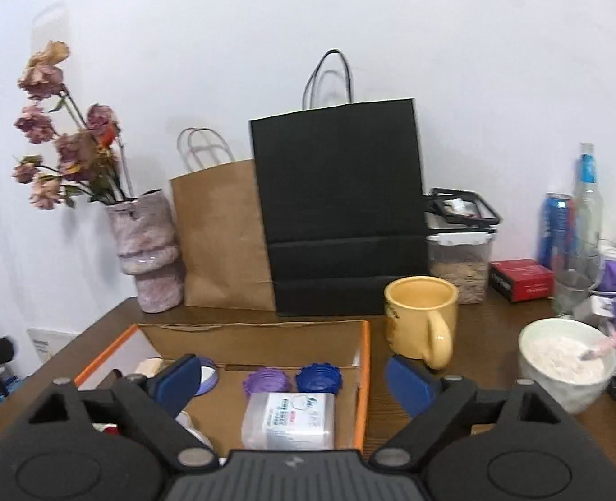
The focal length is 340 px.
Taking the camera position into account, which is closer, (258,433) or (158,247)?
(258,433)

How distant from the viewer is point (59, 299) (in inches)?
35.18

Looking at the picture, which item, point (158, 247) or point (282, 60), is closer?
point (282, 60)

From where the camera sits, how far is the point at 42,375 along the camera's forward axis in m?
0.44

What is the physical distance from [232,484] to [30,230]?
3.940 feet

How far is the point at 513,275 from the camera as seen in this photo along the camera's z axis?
19.48 inches

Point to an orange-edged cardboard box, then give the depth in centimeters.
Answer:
[364, 382], 27.8 centimeters

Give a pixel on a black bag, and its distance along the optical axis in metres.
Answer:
(340, 206), 0.498 metres

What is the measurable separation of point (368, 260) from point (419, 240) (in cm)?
8.4

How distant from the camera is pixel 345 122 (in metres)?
0.46

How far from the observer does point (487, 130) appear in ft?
1.66

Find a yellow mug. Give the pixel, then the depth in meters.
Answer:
(423, 320), 0.379 meters

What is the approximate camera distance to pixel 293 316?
56.6 centimetres

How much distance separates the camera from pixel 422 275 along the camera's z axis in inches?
19.59

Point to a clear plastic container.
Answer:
[288,419]

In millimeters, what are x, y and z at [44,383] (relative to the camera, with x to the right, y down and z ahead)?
(-462, 222, 418)

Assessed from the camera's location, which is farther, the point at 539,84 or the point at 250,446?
the point at 539,84

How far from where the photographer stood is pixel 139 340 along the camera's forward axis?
434 millimetres

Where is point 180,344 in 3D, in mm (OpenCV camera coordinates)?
(-183, 133, 445)

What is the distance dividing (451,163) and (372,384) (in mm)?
399

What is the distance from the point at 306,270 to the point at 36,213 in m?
0.91
